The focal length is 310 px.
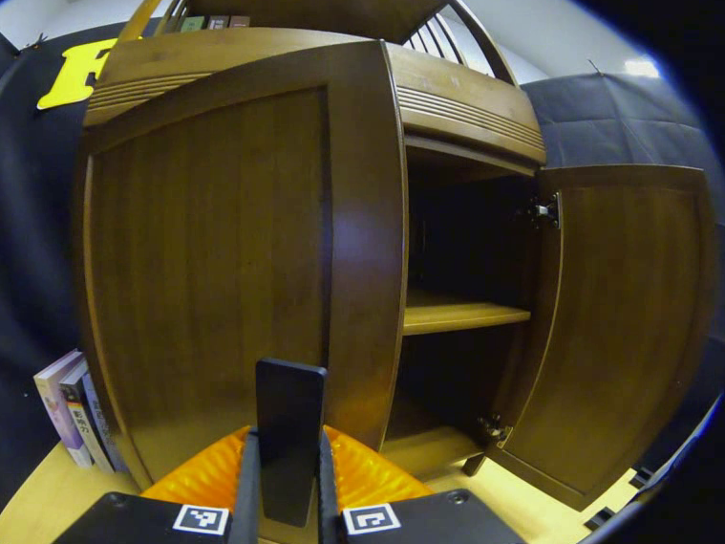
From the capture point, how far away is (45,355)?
1.469 ft

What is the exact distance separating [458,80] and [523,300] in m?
0.35

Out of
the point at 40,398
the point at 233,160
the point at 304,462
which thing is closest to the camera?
the point at 304,462

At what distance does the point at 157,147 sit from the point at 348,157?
15.2cm

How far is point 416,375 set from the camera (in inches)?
27.77

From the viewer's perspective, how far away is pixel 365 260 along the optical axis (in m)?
0.16

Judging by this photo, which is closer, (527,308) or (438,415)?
(527,308)

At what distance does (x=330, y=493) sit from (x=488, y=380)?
0.47 meters

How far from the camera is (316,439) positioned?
11.0 cm

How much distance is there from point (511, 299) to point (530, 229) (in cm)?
12.2

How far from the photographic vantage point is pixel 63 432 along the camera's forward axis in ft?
0.86

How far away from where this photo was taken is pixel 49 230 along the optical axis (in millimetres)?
436

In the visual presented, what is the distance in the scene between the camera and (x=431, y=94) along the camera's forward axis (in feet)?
0.98

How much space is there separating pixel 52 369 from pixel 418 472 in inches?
25.64

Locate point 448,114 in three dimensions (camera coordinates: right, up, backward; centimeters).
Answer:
(11.3, 20.5, -30.5)

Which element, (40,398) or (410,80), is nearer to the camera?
(410,80)

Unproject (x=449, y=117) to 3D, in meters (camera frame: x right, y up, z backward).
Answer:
(0.113, 0.200, -0.305)

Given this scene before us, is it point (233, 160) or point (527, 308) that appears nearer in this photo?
point (233, 160)

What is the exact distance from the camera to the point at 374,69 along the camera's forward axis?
5.46 inches

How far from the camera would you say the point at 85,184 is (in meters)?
0.18

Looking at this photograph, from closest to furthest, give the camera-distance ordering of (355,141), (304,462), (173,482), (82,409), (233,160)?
(173,482) < (304,462) < (355,141) < (233,160) < (82,409)

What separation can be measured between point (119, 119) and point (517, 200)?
0.50 meters

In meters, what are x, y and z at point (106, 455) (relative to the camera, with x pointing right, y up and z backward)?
(-0.436, -0.388, -0.308)
